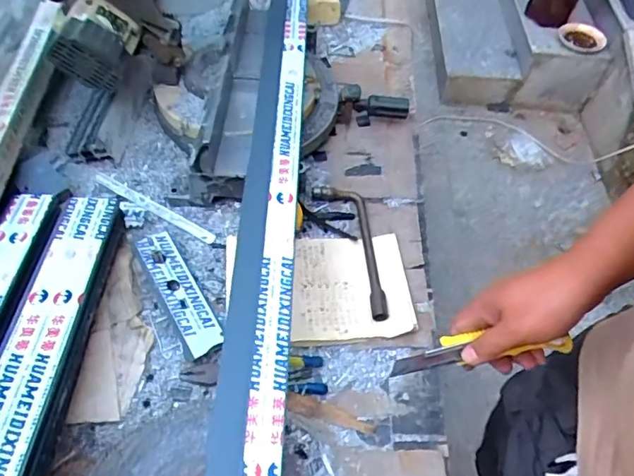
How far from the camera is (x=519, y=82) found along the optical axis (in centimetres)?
218.7

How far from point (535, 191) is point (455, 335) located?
1539mm

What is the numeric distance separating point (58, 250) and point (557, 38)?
2.090 metres

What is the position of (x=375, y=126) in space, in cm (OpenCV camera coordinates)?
(10.9, -20.9, 99.0)

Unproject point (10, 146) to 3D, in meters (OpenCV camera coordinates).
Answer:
(-0.470, -0.140, 0.809)

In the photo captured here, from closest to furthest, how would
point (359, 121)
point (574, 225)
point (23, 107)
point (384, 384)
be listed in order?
point (384, 384)
point (23, 107)
point (359, 121)
point (574, 225)

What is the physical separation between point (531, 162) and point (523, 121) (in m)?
0.252

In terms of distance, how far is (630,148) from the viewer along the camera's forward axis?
1.802 meters

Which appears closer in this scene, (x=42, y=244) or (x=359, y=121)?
(x=42, y=244)

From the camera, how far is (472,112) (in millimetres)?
2202

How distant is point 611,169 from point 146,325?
1.774m

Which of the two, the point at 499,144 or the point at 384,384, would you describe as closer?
the point at 384,384

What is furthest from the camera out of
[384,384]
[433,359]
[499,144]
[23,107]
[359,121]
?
[499,144]

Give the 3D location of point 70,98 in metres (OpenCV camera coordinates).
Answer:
(-0.452, -0.256, 0.967)

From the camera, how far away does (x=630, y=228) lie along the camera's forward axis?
45.4 cm

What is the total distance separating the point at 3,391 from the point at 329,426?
378 millimetres

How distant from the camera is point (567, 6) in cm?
221.3

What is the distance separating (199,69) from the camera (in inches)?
37.33

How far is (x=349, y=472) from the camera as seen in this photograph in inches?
25.14

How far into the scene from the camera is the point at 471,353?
1.725ft

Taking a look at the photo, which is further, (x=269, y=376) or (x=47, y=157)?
(x=47, y=157)

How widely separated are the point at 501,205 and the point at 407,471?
1.413 m

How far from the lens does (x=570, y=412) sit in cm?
60.0
